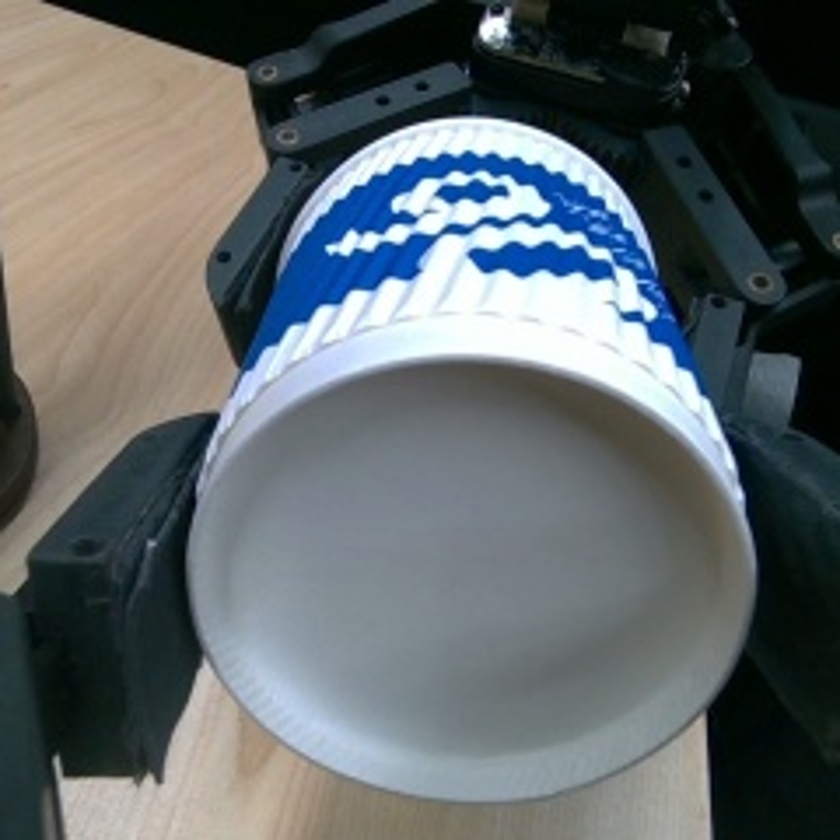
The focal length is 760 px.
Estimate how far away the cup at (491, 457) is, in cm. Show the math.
Actual size ≈ 5.2 cm
Edge pixels: (191, 574), (697, 378)
Size in the image = √((697 - 191)² + (574 - 378)²) = 543 px
Depth = focal length · actual size / size in the image = 760 · 5.2 / 543 = 7.3 cm
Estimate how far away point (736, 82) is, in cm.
16.5
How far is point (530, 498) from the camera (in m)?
0.070
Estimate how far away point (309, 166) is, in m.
0.161
